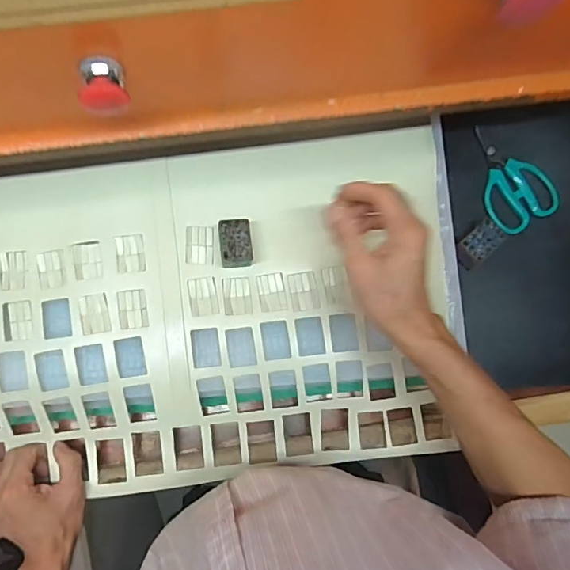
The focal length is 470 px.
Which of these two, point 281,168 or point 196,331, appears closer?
point 196,331

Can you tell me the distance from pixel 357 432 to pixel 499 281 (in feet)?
0.867

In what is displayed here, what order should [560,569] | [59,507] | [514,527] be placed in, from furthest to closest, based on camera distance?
1. [59,507]
2. [514,527]
3. [560,569]

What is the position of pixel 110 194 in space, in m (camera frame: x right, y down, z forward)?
(-0.201, -0.100, 0.546)

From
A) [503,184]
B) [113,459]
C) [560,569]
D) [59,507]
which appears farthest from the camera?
[503,184]

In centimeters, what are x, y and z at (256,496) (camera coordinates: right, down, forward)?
(-2.4, 17.5, 37.3)

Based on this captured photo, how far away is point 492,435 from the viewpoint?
39.9 cm

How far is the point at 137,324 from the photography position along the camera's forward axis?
0.513m

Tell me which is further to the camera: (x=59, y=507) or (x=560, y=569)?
(x=59, y=507)

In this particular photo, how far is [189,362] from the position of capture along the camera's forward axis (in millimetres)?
509

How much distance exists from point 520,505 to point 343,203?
0.293m

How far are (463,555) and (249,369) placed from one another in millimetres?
292

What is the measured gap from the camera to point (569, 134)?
2.130ft

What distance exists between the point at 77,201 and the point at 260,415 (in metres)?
0.317

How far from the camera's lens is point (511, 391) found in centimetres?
60.2

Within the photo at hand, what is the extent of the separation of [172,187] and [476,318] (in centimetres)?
40.4

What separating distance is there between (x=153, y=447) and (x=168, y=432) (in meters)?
0.047

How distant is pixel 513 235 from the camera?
619 millimetres

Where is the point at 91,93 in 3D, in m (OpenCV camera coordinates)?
(-0.149, -0.144, 0.373)

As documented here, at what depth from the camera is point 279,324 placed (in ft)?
1.732

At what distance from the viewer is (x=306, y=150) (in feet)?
2.143

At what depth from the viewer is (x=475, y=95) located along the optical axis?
0.506 metres

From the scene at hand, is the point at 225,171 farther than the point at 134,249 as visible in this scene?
Yes
